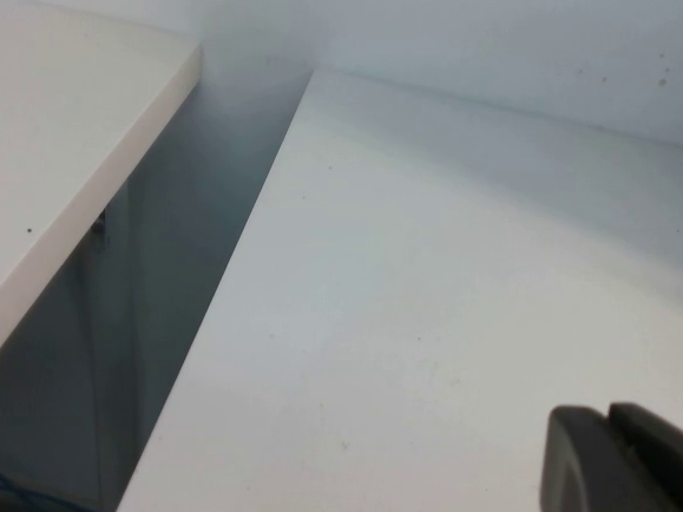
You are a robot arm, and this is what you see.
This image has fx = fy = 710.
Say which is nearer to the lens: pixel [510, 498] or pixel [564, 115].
pixel [510, 498]

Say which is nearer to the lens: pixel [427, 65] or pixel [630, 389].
pixel [630, 389]

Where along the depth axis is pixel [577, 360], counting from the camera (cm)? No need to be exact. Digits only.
36

